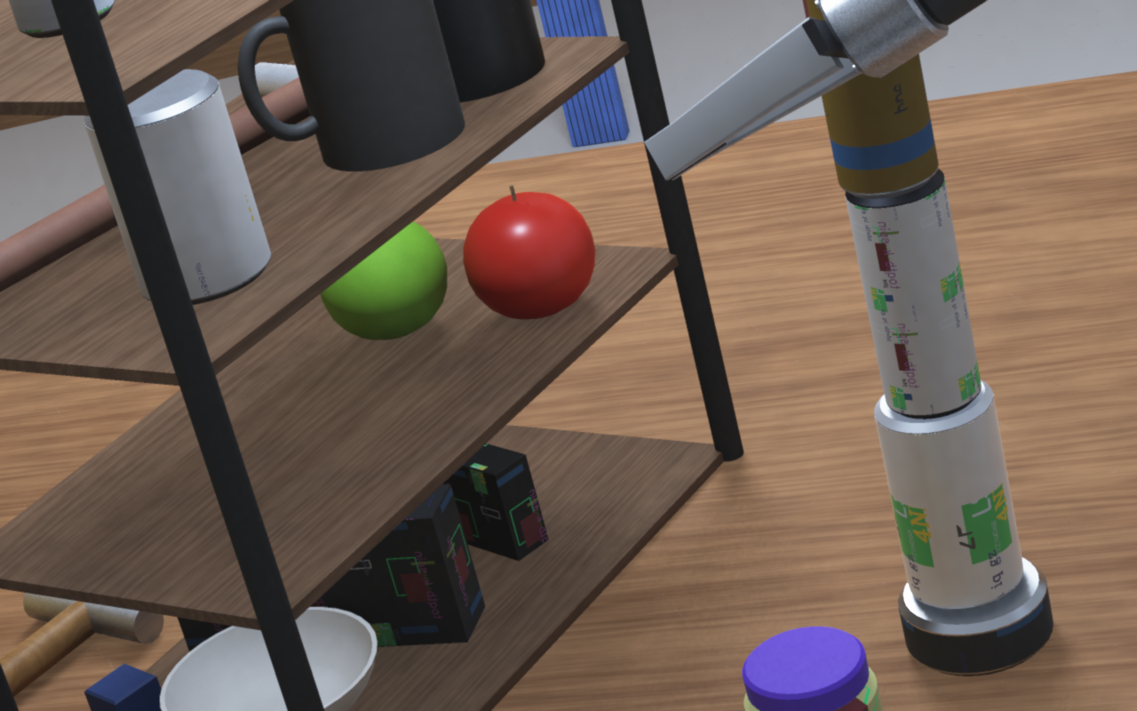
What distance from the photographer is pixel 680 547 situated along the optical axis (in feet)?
5.284

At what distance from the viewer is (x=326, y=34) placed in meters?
1.432

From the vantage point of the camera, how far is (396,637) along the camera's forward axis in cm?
156.3

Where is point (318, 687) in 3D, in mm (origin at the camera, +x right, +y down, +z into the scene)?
(-154, 204, 1537)

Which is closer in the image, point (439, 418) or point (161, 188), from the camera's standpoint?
point (161, 188)

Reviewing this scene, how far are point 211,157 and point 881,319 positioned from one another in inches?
14.40

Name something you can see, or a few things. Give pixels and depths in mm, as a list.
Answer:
- can (980, 629): 1391 mm

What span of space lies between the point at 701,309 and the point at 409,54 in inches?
12.08

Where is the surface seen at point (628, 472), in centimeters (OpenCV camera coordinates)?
(4.1, 7.9, 170.1)

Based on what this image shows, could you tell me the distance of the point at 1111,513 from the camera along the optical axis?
1.529 meters

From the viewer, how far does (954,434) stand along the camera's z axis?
1354 millimetres

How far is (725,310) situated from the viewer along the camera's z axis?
75.25 inches

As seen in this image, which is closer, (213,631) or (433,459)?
(433,459)

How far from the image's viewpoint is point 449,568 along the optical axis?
1533 mm

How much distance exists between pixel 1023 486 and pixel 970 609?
0.195m

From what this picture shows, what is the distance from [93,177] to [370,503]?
135.53 inches

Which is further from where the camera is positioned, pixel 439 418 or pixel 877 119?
pixel 439 418

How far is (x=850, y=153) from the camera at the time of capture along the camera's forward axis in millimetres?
1291
